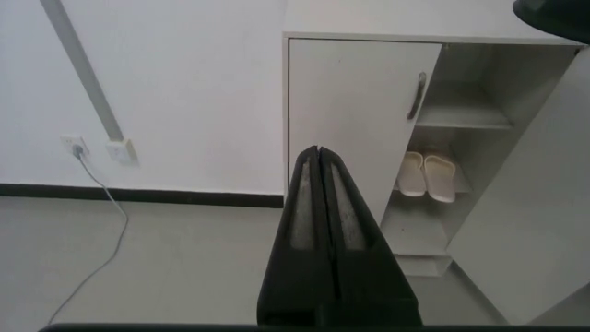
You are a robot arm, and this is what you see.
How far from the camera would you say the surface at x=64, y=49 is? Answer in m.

It's roughly 0.833 m from the lens.

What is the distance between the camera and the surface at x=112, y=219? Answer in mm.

1237 mm or so.

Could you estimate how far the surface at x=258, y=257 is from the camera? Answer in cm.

113.4 cm, roughly.

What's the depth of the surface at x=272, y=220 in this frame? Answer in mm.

Estimated at 1248 mm.

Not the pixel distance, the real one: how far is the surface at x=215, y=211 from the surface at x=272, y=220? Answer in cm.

I'd say 24.9 cm.

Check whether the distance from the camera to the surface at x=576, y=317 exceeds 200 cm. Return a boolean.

False

